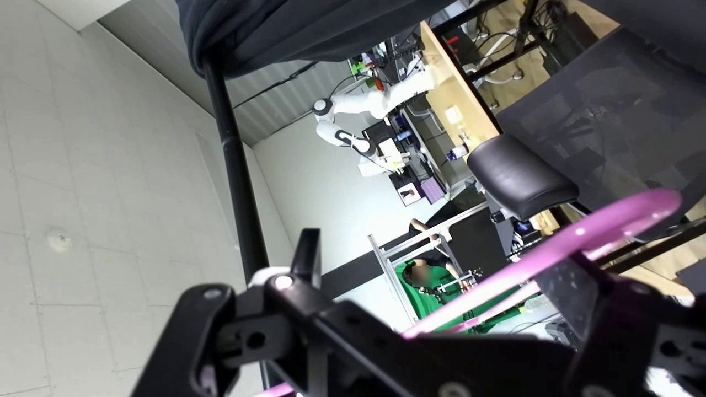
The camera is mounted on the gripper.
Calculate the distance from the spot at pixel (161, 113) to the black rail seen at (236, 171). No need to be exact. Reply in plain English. Going straight from the spot at pixel (161, 113) to the black rail seen at (236, 171) covers 334 cm.
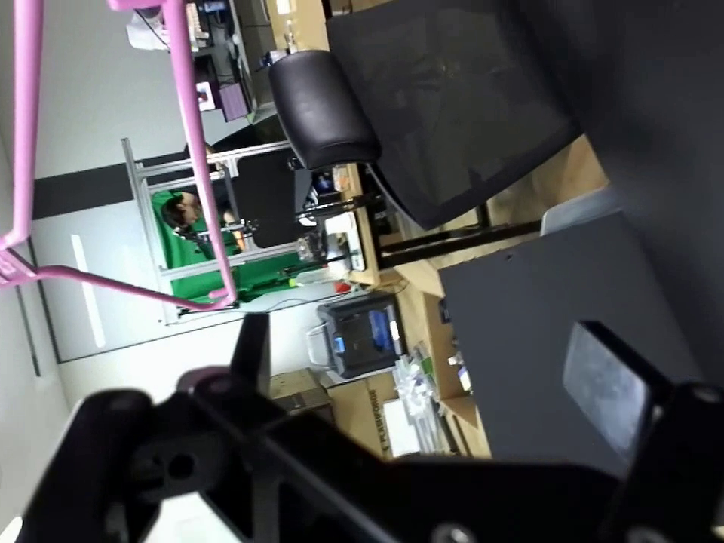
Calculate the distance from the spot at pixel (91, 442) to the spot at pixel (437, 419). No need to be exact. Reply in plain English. Going straight from the spot at pixel (91, 442) to the spot at pixel (437, 419) covers 341 cm.
